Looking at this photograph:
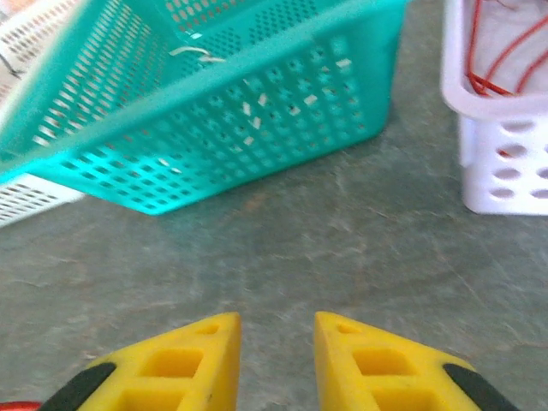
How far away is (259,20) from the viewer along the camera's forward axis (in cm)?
39.0

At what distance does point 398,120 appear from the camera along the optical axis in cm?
22.5

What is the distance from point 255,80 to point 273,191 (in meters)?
0.10

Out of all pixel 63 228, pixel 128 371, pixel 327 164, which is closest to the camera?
pixel 128 371

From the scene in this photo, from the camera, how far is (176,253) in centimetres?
23.7

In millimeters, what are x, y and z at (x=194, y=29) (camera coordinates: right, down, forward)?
(-106, -221, 424)

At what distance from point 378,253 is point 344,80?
0.300 feet

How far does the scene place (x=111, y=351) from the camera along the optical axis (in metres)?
0.21

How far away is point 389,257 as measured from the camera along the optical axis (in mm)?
176

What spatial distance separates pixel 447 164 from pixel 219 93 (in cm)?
13.4

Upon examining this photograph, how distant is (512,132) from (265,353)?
0.15 meters

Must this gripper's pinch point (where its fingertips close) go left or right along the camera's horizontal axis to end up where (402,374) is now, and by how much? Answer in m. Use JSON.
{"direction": "right", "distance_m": 0.026}

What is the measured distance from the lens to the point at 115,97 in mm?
297

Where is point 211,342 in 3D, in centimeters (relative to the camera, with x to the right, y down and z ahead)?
(-1.4, 3.0, 7.3)

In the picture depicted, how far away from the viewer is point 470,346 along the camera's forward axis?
14.1 cm

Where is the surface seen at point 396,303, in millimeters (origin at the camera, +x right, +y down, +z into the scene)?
(58, 49, 162)

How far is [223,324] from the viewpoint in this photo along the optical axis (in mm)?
82

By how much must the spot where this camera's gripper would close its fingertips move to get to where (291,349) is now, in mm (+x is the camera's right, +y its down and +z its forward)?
(7, 39, 76)

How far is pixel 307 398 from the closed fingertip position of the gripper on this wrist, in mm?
83

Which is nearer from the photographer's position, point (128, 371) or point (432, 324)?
point (128, 371)

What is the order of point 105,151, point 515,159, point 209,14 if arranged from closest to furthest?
point 515,159, point 105,151, point 209,14

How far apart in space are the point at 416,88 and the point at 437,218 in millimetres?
106

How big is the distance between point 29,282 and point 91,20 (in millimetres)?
247

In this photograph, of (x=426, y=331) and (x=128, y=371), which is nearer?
(x=128, y=371)

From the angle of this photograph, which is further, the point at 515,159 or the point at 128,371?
the point at 515,159

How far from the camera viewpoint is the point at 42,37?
18.88 inches

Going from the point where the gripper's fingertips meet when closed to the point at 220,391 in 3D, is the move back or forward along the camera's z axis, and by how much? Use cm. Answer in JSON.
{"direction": "back", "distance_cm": 2.8}
